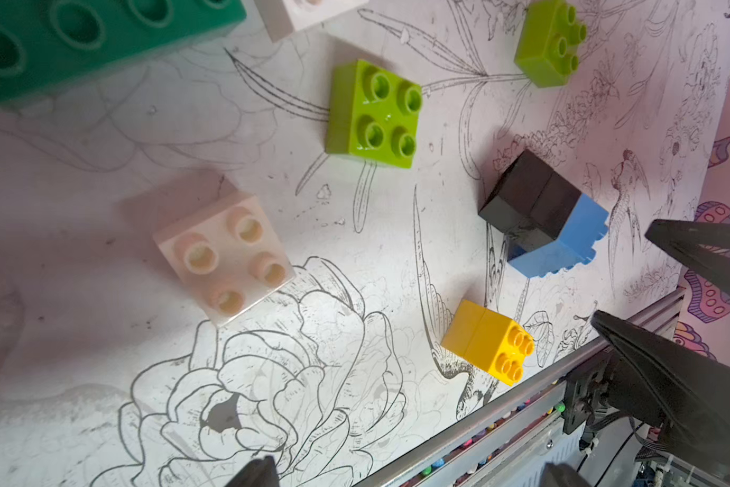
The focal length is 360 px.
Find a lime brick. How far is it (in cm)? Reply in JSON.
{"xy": [373, 99], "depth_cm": 13.2}
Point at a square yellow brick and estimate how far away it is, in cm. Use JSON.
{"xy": [487, 337], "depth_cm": 20.6}
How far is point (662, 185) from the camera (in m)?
0.415
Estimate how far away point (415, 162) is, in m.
0.179
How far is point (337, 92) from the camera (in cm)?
14.0
